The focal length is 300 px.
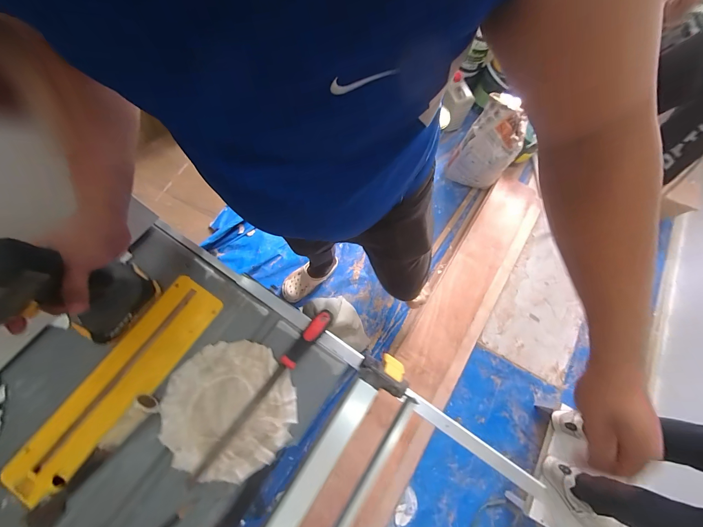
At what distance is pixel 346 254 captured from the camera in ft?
4.781

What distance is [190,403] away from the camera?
0.455 meters

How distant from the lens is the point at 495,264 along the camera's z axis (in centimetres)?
143.5

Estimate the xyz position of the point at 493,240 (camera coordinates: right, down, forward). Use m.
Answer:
(0.682, -0.111, 1.456)

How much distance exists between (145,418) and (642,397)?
0.597m

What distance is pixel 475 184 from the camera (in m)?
1.510

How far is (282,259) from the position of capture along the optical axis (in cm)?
141.4

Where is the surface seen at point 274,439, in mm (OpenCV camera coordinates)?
(-115, 261, 451)

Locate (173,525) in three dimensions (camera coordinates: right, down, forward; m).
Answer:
(-0.241, 0.355, 0.414)

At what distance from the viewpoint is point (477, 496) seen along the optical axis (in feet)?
3.928

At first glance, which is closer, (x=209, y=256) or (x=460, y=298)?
(x=209, y=256)

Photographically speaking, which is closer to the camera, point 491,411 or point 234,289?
point 234,289

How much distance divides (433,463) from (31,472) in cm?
122.2

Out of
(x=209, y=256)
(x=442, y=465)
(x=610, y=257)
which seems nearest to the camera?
(x=610, y=257)

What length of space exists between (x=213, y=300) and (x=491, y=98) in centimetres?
136.5

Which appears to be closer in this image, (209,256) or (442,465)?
(209,256)

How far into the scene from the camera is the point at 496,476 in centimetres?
121.4

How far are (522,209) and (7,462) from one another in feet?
5.983

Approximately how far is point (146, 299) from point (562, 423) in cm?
132.3

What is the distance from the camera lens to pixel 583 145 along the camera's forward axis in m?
0.298

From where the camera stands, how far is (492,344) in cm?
136.0

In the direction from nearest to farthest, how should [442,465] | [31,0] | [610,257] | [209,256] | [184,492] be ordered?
[31,0]
[610,257]
[184,492]
[209,256]
[442,465]

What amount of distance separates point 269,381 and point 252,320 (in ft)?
0.334
